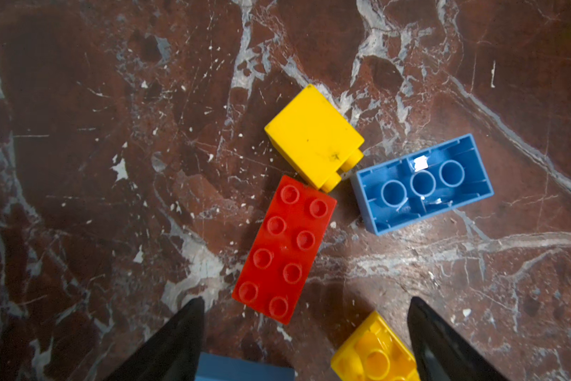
Operator: Given that the small yellow brick at (311, 133) won't move, must the blue brick at (417, 186) go left or right to reach it? Return JSON.
Robot: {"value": "left"}
Operator: Quick check: is the small yellow brick at (311, 133) more than 10 centimeters wide? Return JSON.
Robot: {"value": false}
